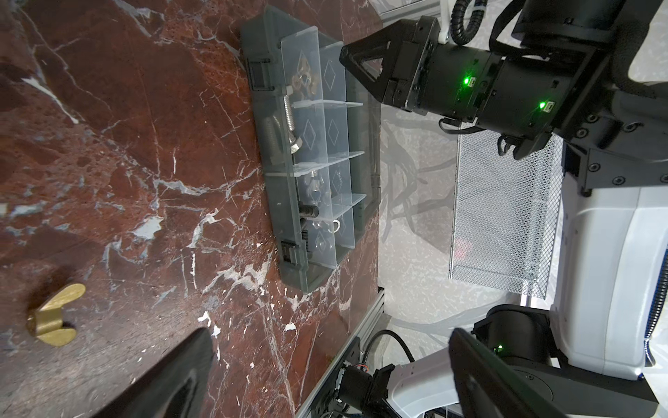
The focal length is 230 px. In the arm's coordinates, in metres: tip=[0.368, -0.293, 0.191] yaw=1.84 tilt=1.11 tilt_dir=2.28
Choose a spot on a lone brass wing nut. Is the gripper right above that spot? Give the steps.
Lone brass wing nut: pixel (54, 318)
Spot straight below the gripper: (133, 270)
Gap right in the image ~ -0.043 m
Gap up in the image ~ -0.013 m
Image right, in the arm's axes = (cos(yaw), sin(yaw)) = (cos(1.84), sin(1.84)) = (-0.266, 0.964)
Image up, in the arm's axes = (-sin(yaw), cos(yaw)) = (-0.964, -0.266)
Move = gap right * image right + gap up * image up = -0.043 * (-0.266, 0.964) + (-0.013) * (-0.964, -0.266) = (0.024, -0.038) m
Goal = tip + move = (0.368, -0.293) + (0.024, -0.038) = (0.392, -0.331) m
Distance to move = sqrt(0.024**2 + (-0.038)**2) = 0.045 m
Lined up (within 0.02 m)? 0.045 >= 0.02, so no
